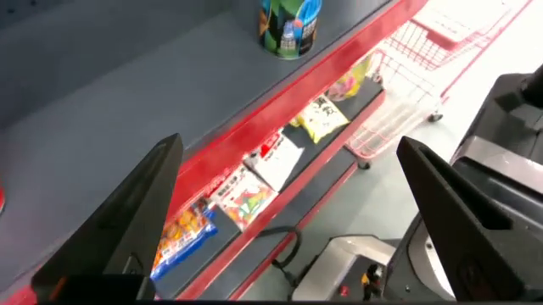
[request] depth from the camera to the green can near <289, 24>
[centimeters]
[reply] The depth is 29.9 centimeters.
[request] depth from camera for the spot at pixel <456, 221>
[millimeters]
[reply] The camera is 87 millimeters from the spot at pixel <456, 221>.
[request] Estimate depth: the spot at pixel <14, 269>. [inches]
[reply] 7.8 inches.
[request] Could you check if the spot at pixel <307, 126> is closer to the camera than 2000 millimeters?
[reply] Yes.
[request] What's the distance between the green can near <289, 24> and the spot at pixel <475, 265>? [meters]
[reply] approx 0.282 meters
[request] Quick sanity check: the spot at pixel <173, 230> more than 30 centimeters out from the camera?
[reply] Yes.
